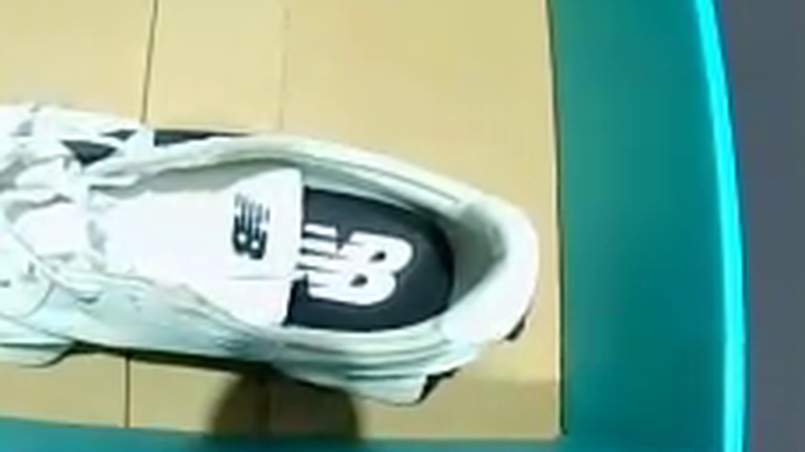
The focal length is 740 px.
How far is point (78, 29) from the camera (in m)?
0.337
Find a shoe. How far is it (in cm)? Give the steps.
Position in the image: (169, 264)
Endpoints: (164, 350), (199, 136)
Apparent size = √((199 - 164)² + (350 - 136)²) = 217 px
Actual size ≈ 7.3 cm
Depth = focal length × actual size / apparent size = 740 × 7.3 / 217 = 24.9 cm
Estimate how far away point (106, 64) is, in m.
0.339
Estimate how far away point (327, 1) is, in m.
0.363
